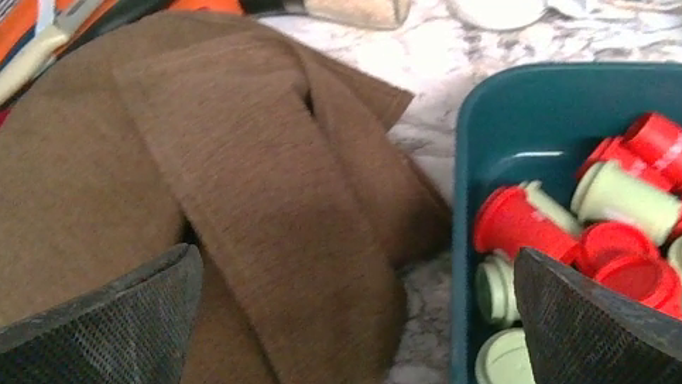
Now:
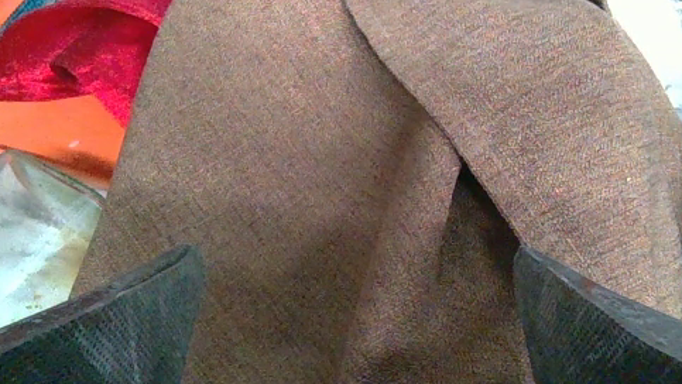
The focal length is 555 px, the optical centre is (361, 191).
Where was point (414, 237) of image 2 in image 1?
hidden
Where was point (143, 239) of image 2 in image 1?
out of view
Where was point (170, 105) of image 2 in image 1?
out of view
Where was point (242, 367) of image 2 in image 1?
out of view
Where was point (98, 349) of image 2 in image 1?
on the gripper
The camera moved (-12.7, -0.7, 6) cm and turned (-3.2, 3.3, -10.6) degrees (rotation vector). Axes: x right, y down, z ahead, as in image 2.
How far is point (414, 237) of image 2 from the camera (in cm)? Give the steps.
Match in image 1: hidden, so can't triangulate
Estimated depth ≈ 17.6 cm
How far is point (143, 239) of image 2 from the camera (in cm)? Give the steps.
Match in image 1: out of view, so can't triangulate
Estimated depth ≈ 18.8 cm
